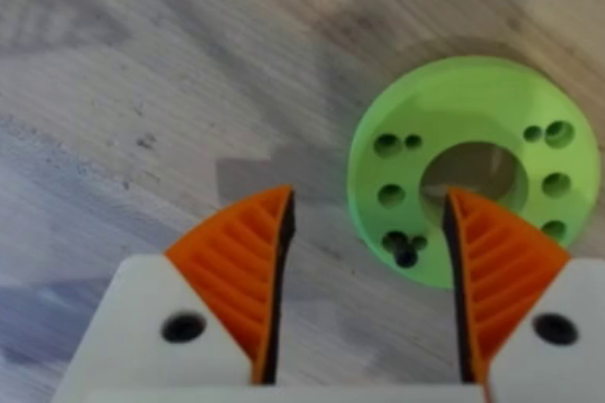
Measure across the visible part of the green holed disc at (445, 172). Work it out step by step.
True span ~ 8.6 cm
Opposite edges: (348, 207), (588, 122)
Span in pixels = sqrt((588 - 348)**2 + (207 - 122)**2) = 255 px
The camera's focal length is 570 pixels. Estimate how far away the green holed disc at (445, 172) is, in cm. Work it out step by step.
Distance from the camera = focal length * true span / span in pixels = 570 * 8.6 / 255 = 19.2 cm
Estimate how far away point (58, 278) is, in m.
0.25
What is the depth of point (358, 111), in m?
0.21
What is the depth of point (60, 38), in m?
0.20
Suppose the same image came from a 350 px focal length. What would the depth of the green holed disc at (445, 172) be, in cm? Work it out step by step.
Distance from the camera = focal length * true span / span in pixels = 350 * 8.6 / 255 = 11.8 cm
